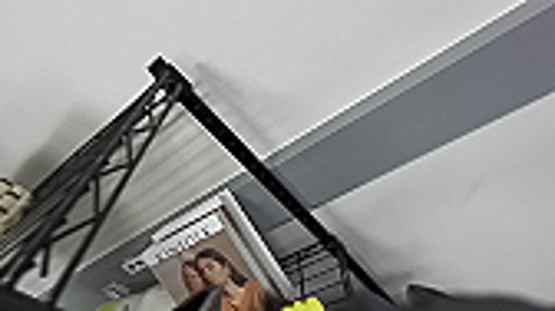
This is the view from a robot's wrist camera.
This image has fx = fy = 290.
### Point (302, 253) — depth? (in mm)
633

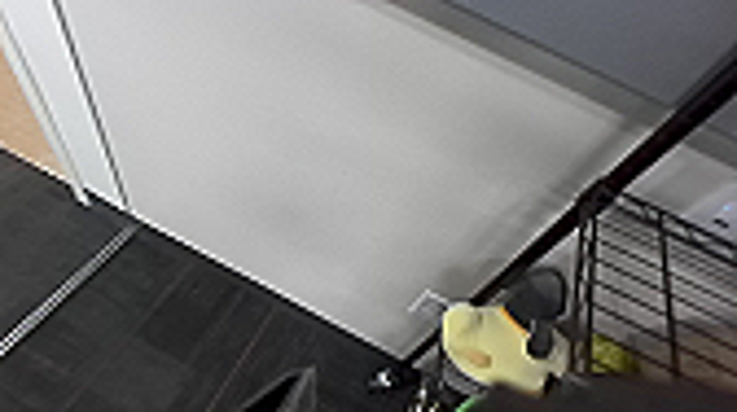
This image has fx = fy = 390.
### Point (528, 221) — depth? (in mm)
628

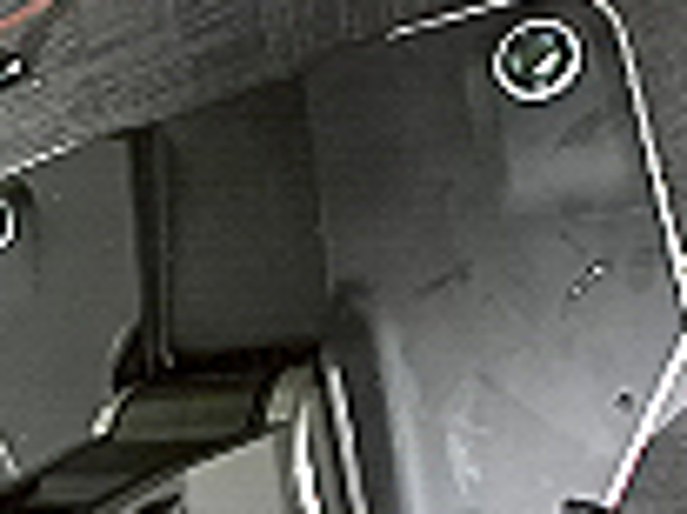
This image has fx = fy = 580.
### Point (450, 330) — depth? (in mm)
426

